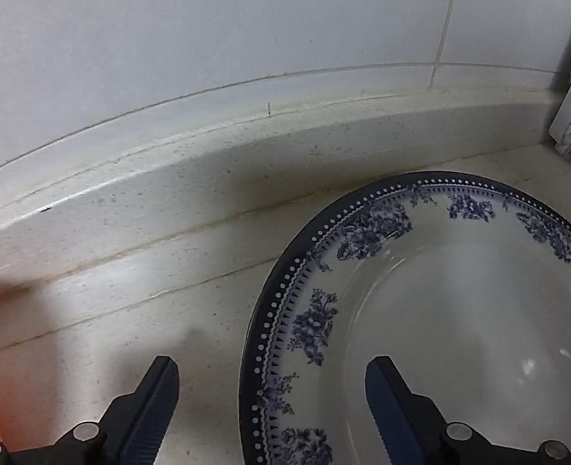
The distance from the camera to the point at (117, 144) is 12.4 cm.
Of the point at (285, 399) and the point at (319, 101), the camera is closer to the point at (285, 399).
From where the picture was taken, the point at (480, 222) is about 16.0 cm away.
